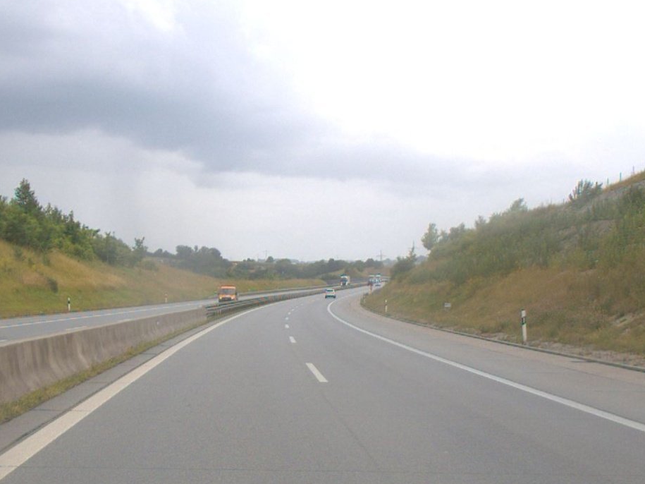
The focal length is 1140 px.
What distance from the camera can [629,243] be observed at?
4940 cm

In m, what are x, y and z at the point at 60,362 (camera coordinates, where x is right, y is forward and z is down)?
(-4.68, 20.07, 2.05)

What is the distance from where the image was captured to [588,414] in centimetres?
1581

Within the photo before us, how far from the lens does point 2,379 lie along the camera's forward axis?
50.1ft

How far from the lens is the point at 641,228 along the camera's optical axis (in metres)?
55.5

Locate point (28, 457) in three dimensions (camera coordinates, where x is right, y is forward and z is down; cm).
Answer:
(-278, 1060, 194)

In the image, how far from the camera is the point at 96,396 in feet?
55.6

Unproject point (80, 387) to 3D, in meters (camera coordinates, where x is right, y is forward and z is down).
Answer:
(-4.02, 18.64, 2.30)

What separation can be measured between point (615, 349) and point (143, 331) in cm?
1394

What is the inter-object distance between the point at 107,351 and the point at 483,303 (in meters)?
38.8

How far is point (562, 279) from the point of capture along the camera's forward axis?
176 ft

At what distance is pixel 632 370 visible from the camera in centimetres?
2613

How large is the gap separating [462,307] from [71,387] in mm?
50415

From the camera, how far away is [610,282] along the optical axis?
42.5m

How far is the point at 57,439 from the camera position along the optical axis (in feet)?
39.3
